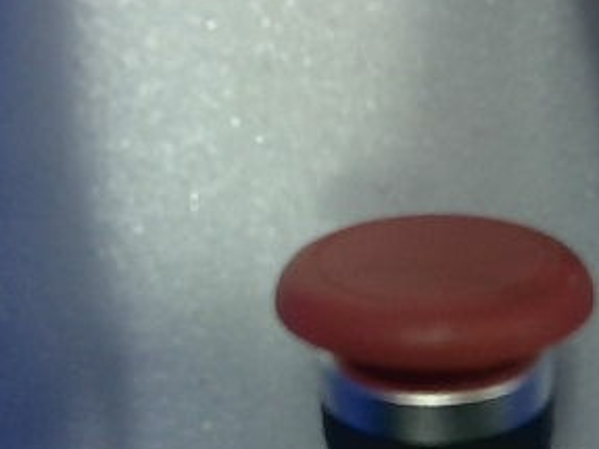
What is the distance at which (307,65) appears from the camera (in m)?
0.14

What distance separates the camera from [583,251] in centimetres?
14.2

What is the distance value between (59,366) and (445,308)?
62 mm

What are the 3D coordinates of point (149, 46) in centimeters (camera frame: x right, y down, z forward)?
(-2.0, -2.4, 13.4)

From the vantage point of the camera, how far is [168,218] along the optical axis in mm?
140

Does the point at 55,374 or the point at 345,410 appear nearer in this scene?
the point at 345,410

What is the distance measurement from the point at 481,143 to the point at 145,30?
0.05 m

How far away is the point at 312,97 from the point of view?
0.446 ft

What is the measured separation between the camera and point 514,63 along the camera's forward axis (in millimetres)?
135

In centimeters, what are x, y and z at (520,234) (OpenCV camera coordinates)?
(3.0, 0.1, 13.0)

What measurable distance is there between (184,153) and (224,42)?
0.02 meters

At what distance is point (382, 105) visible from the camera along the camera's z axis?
0.447 feet

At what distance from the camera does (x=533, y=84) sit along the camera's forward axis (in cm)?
13.5

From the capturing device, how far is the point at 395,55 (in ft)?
0.44

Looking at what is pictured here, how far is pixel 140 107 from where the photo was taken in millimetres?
136

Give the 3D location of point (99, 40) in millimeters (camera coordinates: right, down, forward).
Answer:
(-27, -25, 134)

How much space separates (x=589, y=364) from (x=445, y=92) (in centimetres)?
4.8

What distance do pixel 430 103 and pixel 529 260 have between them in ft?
0.09

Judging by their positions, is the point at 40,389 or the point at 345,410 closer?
the point at 345,410
